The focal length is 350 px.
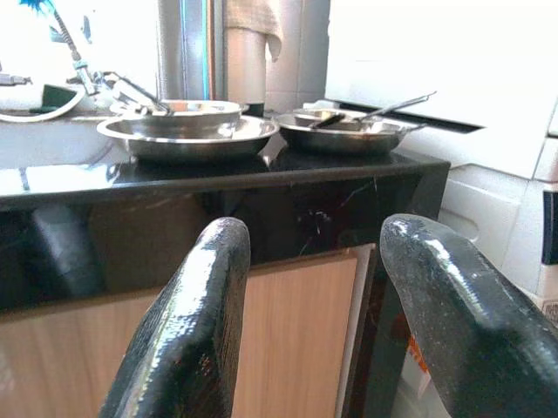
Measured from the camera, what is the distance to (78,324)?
1.142ft

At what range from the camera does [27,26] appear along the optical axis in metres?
0.658

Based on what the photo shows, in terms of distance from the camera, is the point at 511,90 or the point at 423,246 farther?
the point at 511,90

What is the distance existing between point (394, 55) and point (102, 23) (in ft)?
1.988

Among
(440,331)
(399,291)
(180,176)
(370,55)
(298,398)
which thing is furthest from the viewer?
(370,55)

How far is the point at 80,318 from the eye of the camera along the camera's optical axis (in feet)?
1.136

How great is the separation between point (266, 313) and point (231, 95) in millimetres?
469

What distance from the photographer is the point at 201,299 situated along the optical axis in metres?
0.062

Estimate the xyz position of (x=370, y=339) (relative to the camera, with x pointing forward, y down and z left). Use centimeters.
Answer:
(52.4, 21.0, -14.1)

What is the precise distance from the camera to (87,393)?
1.249 ft

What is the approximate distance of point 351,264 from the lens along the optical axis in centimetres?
46.3

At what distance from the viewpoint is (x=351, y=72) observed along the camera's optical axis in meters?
0.708

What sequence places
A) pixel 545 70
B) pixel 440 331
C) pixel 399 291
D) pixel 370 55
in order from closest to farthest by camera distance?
1. pixel 440 331
2. pixel 399 291
3. pixel 545 70
4. pixel 370 55

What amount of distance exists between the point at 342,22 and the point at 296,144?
0.422m

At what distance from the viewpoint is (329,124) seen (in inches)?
16.61

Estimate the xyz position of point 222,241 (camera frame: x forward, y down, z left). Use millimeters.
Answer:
(82, 9, 13)

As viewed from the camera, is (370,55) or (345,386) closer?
(345,386)

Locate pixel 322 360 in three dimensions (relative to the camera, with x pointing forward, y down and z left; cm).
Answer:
(51.4, 23.9, -6.5)

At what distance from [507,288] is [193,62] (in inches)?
22.15

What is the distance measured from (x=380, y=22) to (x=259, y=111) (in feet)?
0.988

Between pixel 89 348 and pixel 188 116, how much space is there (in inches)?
10.50

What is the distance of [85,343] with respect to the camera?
35.9 centimetres

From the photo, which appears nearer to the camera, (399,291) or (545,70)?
(399,291)
